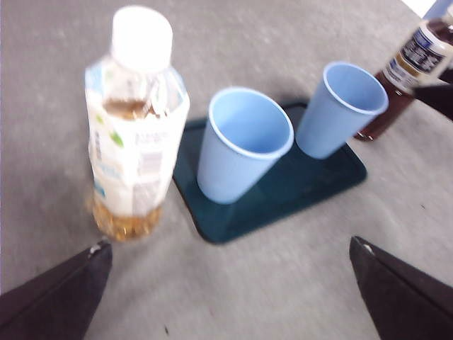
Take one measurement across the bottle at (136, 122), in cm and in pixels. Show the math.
Real size ≈ 5.8 cm
Edges: (89, 125), (184, 120)
Size in pixels = √((184 − 89)² + (125 − 120)²) = 95 px
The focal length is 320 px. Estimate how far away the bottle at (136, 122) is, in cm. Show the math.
Distance from the camera = focal length × real size ÷ size in pixels = 320 × 5.8 ÷ 95 = 19.5 cm
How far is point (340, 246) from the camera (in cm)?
38.8
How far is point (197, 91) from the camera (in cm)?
46.6
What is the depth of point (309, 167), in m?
0.44
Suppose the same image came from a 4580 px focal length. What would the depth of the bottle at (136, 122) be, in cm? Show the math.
Distance from the camera = focal length × real size ÷ size in pixels = 4580 × 5.8 ÷ 95 = 279.6 cm
